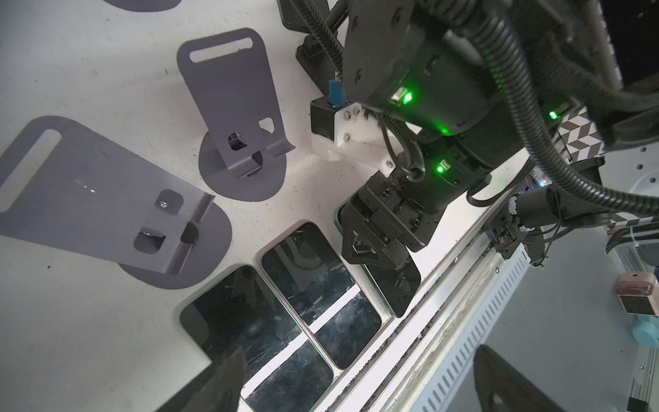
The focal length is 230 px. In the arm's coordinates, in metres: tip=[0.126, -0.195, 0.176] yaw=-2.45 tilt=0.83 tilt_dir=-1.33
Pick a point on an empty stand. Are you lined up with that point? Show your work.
Empty stand: pixel (235, 117)
Going straight down, the gripper lands at: (282, 312)
Error right in the image ≈ -0.059 m
Error up in the image ≈ 0.142 m
Image right, in the arm's axes = (cos(yaw), sin(yaw)) = (cos(-2.45), sin(-2.45)) = (-0.770, -0.638)
Image up, in the arm's axes = (-sin(yaw), cos(yaw)) = (0.638, -0.770)
Move = error right × image right + error up × image up = -0.059 × (-0.770, -0.638) + 0.142 × (0.638, -0.770) = (0.136, -0.072) m
Target = tip + move = (0.126, -0.195) + (0.136, -0.072) = (0.262, -0.267) m
Distance to move = √(0.136² + (-0.072)²) = 0.154 m
Lined up (within 0.02 m)? 0.154 ≥ 0.02, so no
